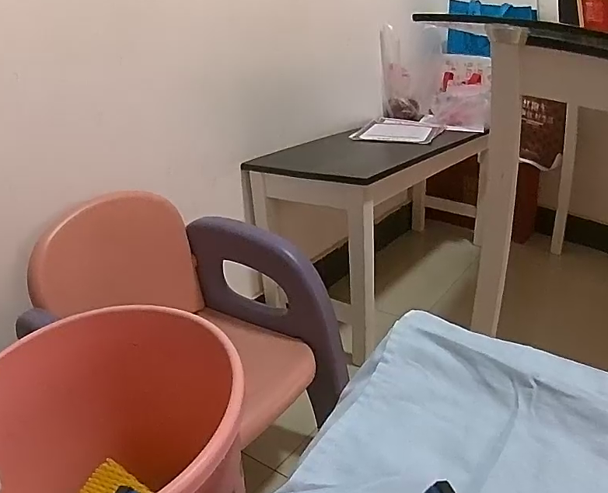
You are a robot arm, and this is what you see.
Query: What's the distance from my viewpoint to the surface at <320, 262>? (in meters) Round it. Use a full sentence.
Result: From the viewpoint of this photo, the surface at <320, 262> is 1.38 m away.
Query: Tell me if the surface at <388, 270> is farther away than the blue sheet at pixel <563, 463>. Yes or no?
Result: yes
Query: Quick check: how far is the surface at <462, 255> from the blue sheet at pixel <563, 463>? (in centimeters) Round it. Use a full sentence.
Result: Taking depth into account, the surface at <462, 255> and the blue sheet at pixel <563, 463> are 142 cm apart.
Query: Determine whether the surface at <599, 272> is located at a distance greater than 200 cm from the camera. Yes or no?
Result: no
